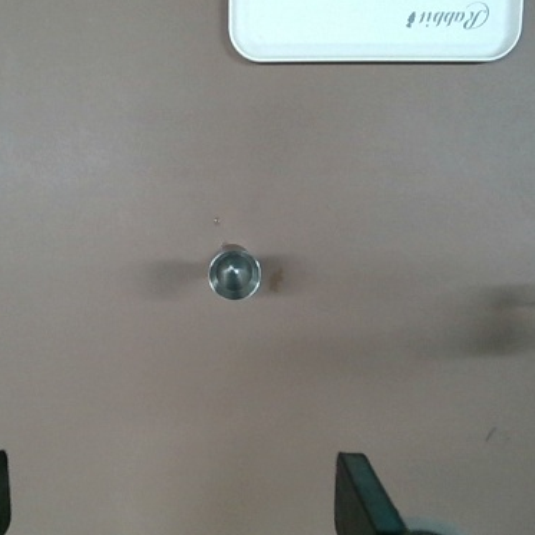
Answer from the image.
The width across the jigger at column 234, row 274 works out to 5.1 cm.
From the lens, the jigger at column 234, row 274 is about 52.1 cm away.
